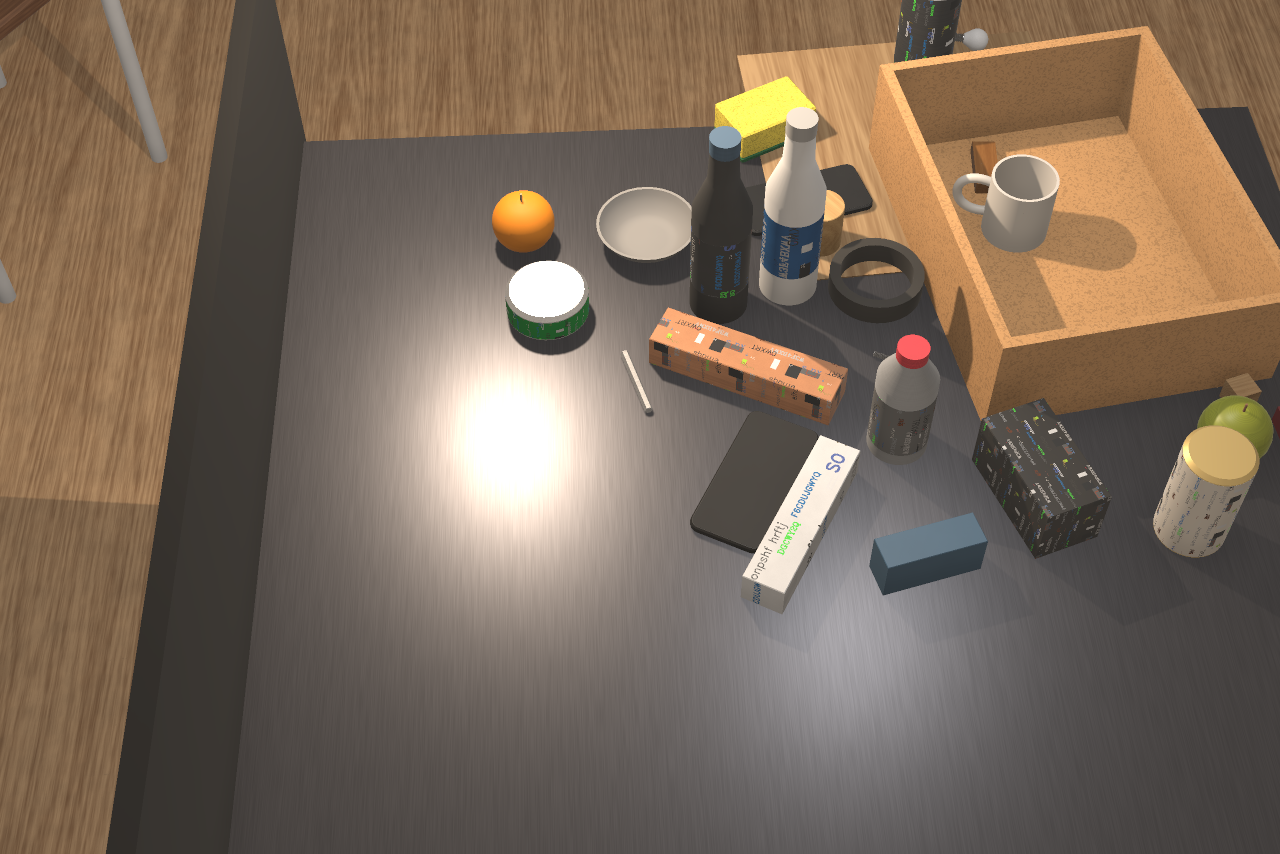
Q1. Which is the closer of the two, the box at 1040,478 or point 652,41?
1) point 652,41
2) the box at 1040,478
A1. 2

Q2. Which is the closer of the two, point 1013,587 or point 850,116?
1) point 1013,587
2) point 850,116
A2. 1

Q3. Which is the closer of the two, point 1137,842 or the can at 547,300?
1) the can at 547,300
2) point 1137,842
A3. 2

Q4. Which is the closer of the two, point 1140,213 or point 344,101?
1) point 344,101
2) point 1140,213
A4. 2

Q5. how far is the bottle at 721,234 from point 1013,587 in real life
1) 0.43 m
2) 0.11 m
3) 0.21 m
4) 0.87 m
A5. 1

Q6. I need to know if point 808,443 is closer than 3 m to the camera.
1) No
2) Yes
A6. 2

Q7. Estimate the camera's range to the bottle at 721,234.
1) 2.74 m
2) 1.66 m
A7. 2

